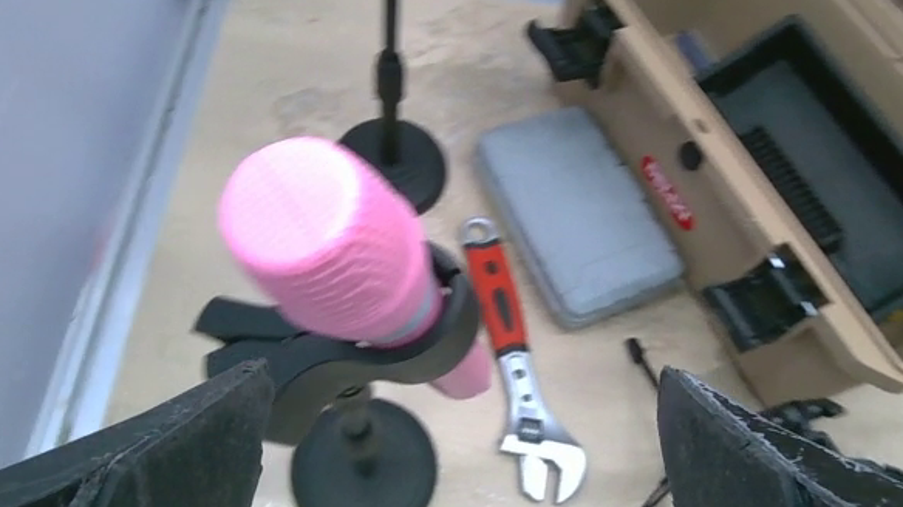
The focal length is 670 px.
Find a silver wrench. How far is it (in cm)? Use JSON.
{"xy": [538, 441], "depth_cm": 52.3}
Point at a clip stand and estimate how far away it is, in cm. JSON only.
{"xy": [330, 379], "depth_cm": 23.6}
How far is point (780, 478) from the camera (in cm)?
8.5
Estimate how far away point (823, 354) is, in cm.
47.4
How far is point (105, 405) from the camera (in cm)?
50.3
